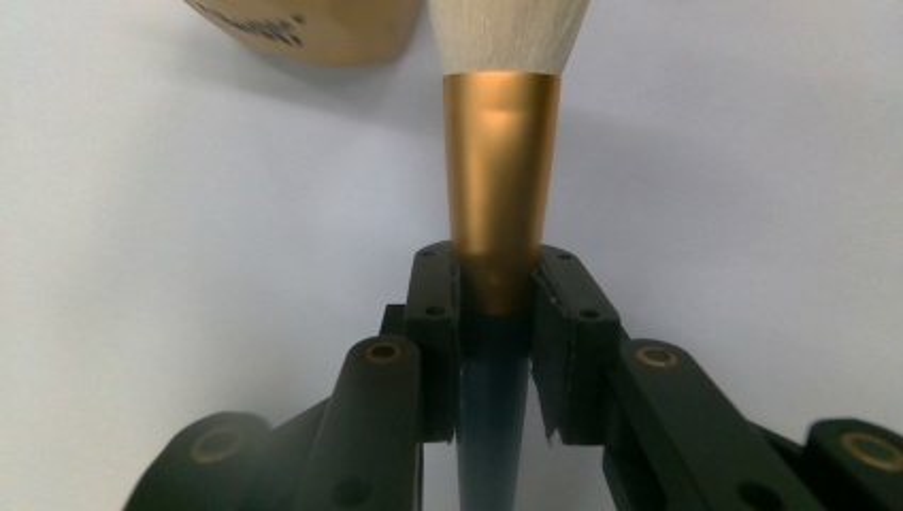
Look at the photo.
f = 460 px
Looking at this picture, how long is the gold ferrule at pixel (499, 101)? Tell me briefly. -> Roughly 40 mm.
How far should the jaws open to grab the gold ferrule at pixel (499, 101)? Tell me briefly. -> Best guess: 16 mm.
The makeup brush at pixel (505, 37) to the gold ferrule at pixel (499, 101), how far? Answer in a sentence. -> They're about 9 mm apart.
